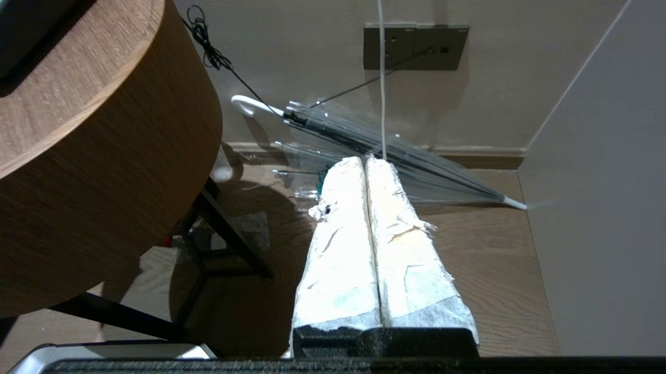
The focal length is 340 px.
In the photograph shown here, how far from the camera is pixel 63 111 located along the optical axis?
245mm

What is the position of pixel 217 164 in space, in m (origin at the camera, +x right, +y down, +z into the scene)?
(-0.310, -0.066, 0.890)

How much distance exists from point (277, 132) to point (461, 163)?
1.575 ft

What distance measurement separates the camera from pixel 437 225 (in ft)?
2.64

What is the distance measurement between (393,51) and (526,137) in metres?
0.41

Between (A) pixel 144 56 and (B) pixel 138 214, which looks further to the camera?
(B) pixel 138 214

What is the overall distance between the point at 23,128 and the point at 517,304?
82.7 centimetres

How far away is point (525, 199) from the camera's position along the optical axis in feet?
2.68

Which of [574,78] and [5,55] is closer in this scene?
[5,55]

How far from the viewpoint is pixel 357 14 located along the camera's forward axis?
0.55 metres

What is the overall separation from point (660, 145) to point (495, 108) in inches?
12.25

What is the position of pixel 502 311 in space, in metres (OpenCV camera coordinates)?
(0.358, 0.260, 0.699)

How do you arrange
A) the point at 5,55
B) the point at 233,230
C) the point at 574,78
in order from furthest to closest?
1. the point at 574,78
2. the point at 233,230
3. the point at 5,55

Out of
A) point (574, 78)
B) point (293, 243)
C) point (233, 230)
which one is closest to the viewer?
point (233, 230)

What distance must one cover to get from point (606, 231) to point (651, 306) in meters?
0.12

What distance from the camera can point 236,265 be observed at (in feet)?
2.57

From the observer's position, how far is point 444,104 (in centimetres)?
70.6

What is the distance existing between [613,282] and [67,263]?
0.70 metres

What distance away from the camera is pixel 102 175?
259mm

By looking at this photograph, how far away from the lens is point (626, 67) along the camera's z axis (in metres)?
0.49

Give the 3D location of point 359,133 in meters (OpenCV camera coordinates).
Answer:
(0.055, -0.122, 0.727)

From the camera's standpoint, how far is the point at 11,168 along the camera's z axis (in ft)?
0.69
